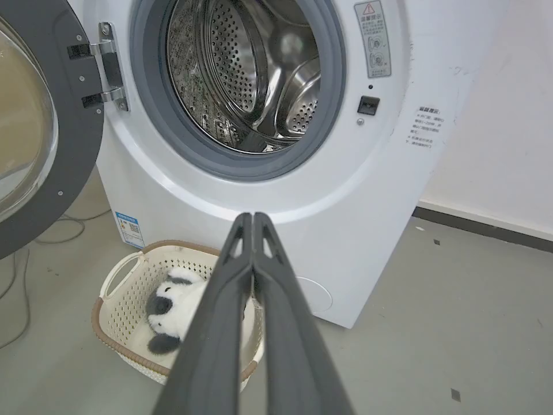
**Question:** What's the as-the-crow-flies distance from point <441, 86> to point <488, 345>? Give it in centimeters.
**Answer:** around 61.7 cm

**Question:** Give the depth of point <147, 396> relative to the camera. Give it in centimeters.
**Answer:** around 48.0 cm

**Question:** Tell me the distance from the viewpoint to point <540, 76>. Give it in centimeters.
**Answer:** around 66.3 cm

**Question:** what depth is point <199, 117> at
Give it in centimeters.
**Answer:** around 72.3 cm

